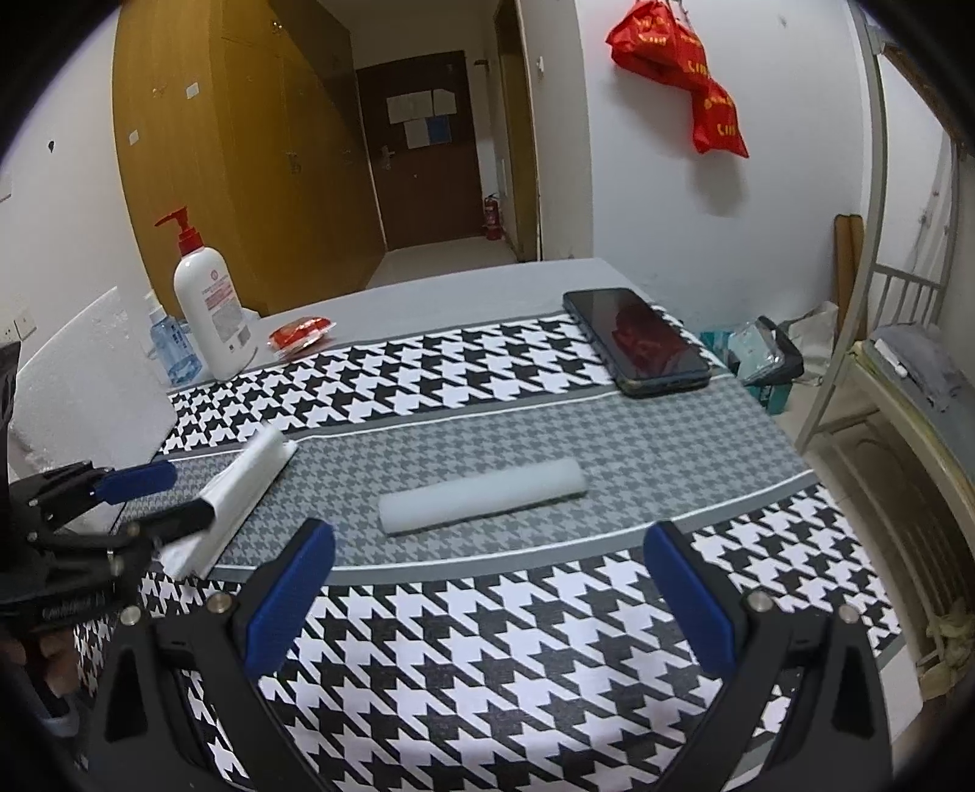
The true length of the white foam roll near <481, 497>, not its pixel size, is 0.11 m.
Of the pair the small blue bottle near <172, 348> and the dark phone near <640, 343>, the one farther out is the small blue bottle.
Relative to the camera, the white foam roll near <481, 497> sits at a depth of 0.19 m.
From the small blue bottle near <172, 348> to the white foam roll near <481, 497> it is 0.44 m.
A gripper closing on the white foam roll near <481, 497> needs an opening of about 0.02 m.
